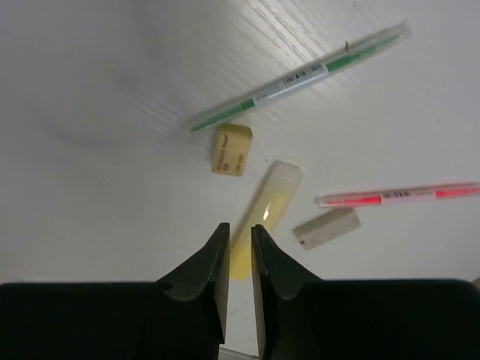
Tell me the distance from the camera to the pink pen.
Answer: Looks like 24.6 centimeters.
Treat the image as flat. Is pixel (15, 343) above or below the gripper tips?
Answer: Pixel (15, 343) appears below the gripper tips in the image.
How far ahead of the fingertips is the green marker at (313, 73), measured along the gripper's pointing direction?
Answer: Roughly 8.7 centimeters.
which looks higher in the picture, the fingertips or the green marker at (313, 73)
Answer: In the picture, the green marker at (313, 73) appears higher than the fingertips.
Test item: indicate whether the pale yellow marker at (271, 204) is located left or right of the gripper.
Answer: Right, no doubt.
